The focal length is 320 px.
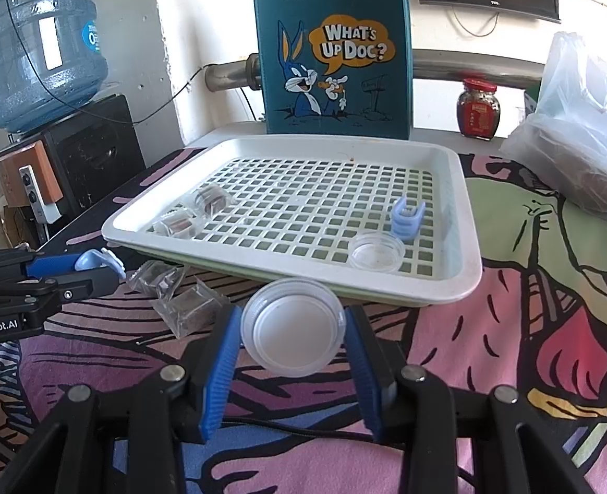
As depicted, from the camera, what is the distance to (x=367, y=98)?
1.542 ft

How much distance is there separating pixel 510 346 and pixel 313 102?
472 mm

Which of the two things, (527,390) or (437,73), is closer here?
(527,390)

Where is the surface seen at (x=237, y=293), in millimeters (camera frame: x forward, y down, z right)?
(229, 34, -48)

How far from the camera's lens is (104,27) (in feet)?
1.475

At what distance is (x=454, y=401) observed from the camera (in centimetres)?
7.1

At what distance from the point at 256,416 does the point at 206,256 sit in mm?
108

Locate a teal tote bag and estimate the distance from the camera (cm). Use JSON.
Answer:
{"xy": [333, 54], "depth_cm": 45.0}

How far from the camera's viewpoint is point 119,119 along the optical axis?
1.629 feet

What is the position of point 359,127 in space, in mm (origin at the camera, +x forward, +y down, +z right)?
(495, -195, 92)

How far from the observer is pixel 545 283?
0.643 ft

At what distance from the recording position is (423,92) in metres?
1.362

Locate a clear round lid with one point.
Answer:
[292,329]

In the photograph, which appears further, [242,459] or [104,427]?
[242,459]

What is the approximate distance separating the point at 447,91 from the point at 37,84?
1.587 meters

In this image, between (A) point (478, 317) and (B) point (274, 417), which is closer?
(B) point (274, 417)

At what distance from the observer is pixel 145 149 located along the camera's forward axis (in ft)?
1.967

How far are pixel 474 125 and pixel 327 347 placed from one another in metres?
0.507

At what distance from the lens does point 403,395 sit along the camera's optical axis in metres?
0.074
